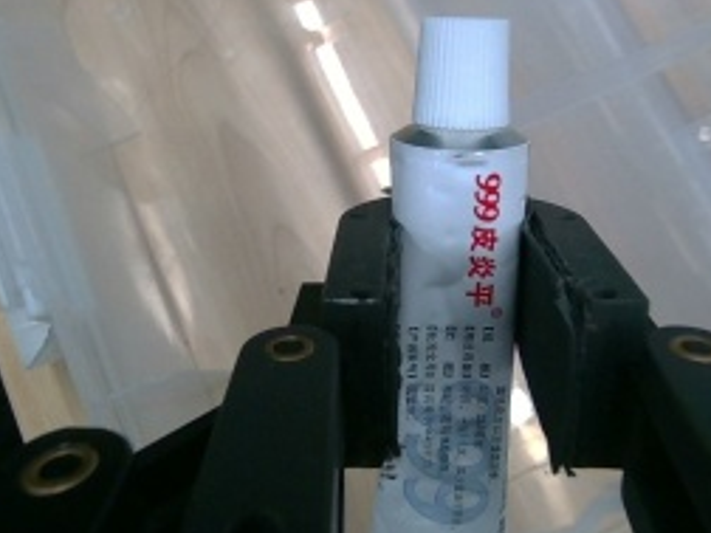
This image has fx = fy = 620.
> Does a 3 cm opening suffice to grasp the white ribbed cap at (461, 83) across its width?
Yes
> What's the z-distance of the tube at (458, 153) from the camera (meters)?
0.090 m
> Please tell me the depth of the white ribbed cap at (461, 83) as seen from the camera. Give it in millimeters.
93 mm
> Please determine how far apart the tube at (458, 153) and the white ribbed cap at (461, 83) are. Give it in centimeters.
1.2 cm
